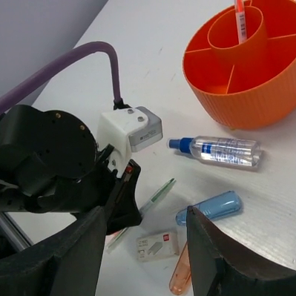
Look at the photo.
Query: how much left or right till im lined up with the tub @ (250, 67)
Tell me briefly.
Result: 112 millimetres to the right, more or less.
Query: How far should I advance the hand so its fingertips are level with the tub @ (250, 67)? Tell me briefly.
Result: Roughly 230 millimetres.
